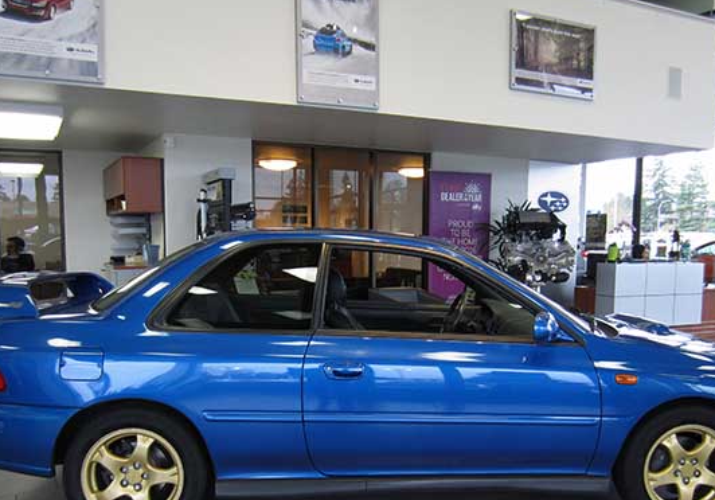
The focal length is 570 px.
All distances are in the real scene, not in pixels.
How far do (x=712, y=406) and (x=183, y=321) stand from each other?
2608 millimetres

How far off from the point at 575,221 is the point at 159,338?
860cm

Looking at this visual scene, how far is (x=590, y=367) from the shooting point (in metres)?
2.63

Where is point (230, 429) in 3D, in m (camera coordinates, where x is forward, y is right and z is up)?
(2.56, -0.57, -0.80)

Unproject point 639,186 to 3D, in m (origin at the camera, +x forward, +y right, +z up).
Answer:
(11.79, 6.01, 1.36)

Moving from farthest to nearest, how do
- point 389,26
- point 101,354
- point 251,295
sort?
point 389,26, point 251,295, point 101,354

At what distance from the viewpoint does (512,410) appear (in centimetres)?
259

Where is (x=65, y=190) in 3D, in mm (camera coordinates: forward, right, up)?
(8253, -4107, 839)

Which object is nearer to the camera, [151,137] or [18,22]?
[18,22]

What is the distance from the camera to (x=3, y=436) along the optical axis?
8.40 feet

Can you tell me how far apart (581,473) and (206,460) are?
5.86 feet

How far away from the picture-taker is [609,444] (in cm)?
263

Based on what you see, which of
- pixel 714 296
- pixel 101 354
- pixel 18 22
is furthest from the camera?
pixel 714 296

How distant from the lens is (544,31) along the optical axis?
6.15 meters

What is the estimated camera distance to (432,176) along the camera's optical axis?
843cm

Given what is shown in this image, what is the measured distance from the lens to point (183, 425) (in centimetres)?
261

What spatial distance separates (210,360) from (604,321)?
2174 mm

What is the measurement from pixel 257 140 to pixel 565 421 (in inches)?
225

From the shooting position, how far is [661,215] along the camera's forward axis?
11405 mm

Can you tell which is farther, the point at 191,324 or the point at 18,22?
the point at 18,22

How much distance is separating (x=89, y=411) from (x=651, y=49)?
7140mm

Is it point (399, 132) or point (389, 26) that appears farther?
point (399, 132)

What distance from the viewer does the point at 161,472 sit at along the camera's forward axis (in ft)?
8.64
